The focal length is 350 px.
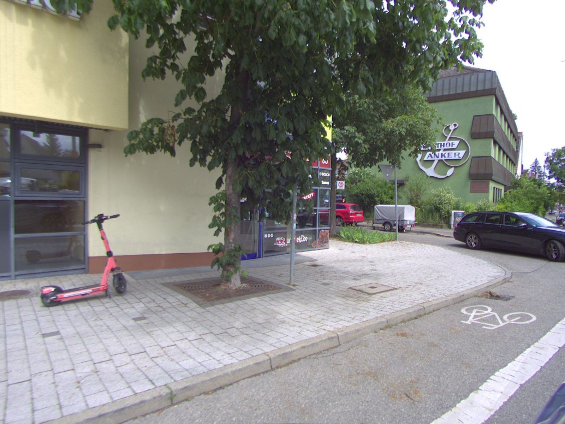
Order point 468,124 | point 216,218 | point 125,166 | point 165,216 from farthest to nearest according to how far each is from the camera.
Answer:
point 468,124 > point 165,216 > point 125,166 > point 216,218

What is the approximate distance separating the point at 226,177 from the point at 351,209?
17023 mm

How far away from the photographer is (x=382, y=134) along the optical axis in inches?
537

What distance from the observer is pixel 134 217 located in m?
7.49

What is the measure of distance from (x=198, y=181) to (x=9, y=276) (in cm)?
391

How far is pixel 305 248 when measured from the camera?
37.0 feet

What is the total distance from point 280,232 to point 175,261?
3.63 meters

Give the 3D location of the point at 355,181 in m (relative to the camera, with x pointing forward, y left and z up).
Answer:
(28.00, -5.88, 2.32)

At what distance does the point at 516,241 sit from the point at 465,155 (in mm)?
15227

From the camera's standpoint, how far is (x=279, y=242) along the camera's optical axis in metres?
10.4

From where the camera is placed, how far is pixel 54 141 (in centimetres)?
806

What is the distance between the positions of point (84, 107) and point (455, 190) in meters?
22.7

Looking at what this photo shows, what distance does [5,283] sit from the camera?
6041 millimetres

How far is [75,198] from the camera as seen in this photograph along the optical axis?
6855 mm

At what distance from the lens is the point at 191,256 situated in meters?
8.31

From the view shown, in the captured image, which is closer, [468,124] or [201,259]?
[201,259]

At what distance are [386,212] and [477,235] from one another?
7.69m

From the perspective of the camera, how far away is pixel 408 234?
18069 mm

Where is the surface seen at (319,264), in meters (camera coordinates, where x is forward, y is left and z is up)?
(9.19, -0.98, -1.33)

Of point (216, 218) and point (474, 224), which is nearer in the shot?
point (216, 218)

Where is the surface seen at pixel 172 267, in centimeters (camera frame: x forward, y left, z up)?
(795, 247, -119)

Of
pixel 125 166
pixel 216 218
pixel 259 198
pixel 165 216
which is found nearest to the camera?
pixel 216 218

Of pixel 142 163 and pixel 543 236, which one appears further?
pixel 543 236
